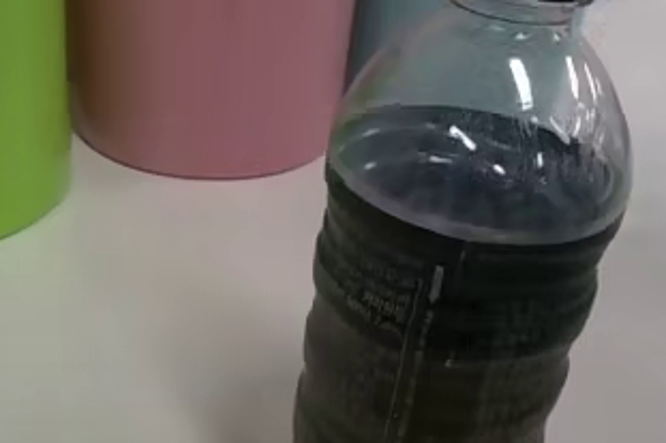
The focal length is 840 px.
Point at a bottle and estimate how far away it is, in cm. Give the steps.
Location: (474, 195)
Endpoints: (326, 213), (605, 249)
Size in the image = √((605 − 326)² + (249 − 213)²) = 281 px
True size ≈ 6.1 cm
Depth = focal length × true size ÷ size in the image = 840 × 6.1 ÷ 281 = 18.2 cm
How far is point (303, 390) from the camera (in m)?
0.225
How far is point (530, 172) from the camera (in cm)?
16.7
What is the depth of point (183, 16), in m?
0.384
